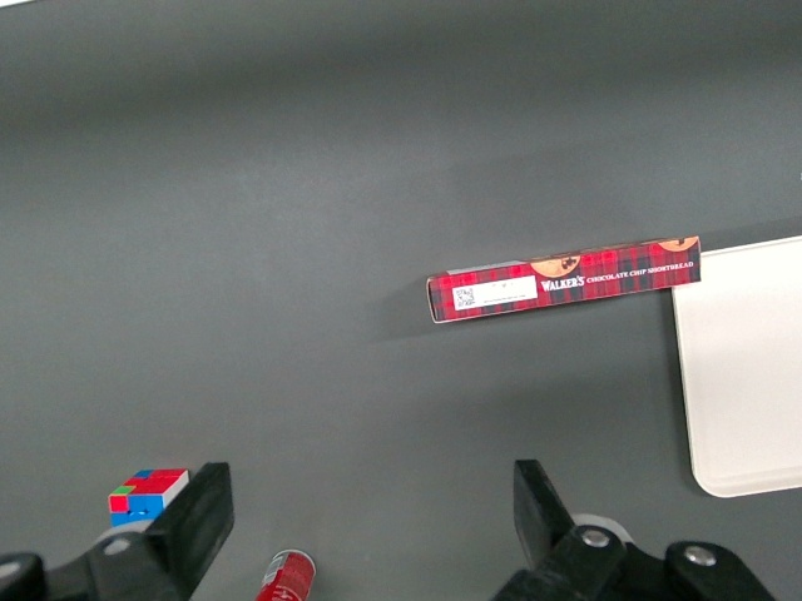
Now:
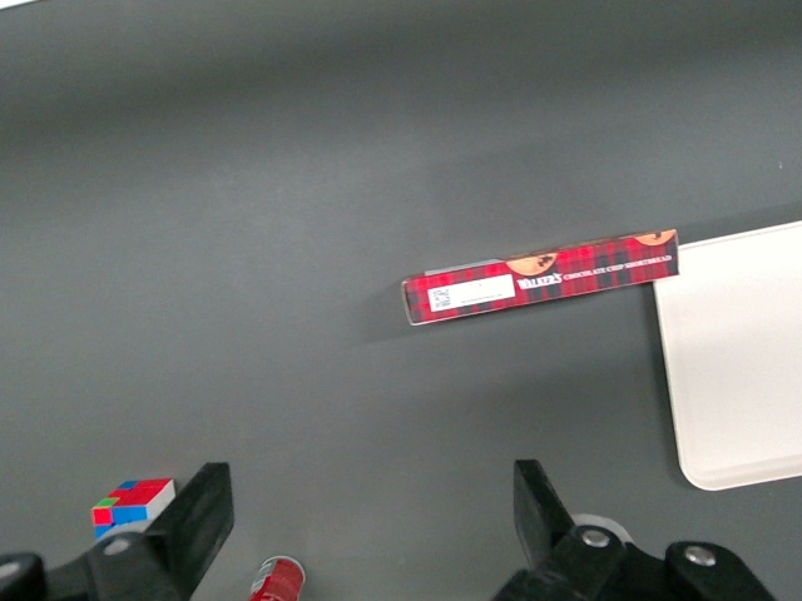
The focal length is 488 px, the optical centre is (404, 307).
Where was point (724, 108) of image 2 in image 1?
[749, 118]
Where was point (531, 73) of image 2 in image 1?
[558, 77]
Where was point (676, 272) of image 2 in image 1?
[697, 278]
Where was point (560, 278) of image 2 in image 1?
[583, 281]
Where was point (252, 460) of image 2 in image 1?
[267, 453]
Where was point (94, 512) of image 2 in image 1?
[111, 499]
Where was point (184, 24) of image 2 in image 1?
[216, 19]
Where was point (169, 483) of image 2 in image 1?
[184, 474]
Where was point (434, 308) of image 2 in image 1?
[457, 307]
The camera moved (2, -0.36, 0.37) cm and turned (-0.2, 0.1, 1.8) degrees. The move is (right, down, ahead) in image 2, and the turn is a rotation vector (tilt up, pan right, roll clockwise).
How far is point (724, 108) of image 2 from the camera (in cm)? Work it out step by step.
Same point in image 1: (749, 118)
Lens distortion: small
Corrected for the turn = (749, 118) rotated by (0.2, -0.1, -1.8) degrees = (742, 106)
Parallax in x = 742 - 724 = 18 px
Pixels from centre = 742 - 404 = 338 px
Depth = (focal length × move right - pixels from centre × move ahead) / parallax = (488 × 2 - 338 × 0.37) / 18 = (976 - 125.06) / 18 = 850.94 / 18 = 47.3 cm
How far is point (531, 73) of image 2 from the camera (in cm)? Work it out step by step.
Same point in image 1: (558, 77)
Lens distortion: small
Corrected for the turn = (558, 77) rotated by (0.2, -0.1, -1.8) degrees = (550, 70)
Parallax in x = 550 - 531 = 19 px
Pixels from centre = 550 - 404 = 146 px
Depth = (focal length × move right - pixels from centre × move ahead) / parallax = (488 × 2 - 146 × 0.37) / 19 = (976 - 54.02) / 19 = 921.98 / 19 = 48.5 cm
